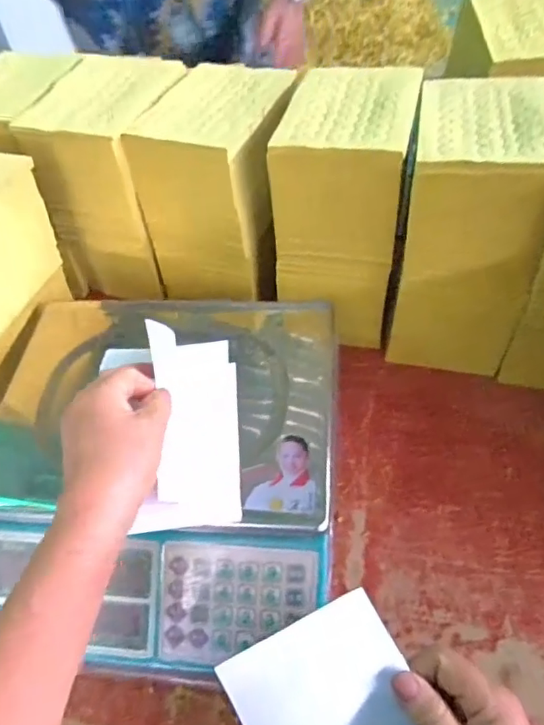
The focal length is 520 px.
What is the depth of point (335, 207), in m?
0.509
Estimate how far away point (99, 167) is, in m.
0.560
